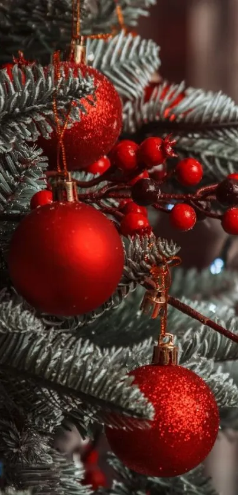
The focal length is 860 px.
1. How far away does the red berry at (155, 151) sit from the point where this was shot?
18.1 inches.
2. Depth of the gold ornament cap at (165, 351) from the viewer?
17.6 inches.
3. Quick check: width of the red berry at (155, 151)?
0.6 inches.
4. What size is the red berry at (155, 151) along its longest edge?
0.9 inches.
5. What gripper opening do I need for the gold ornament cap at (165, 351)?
0.5 inches.
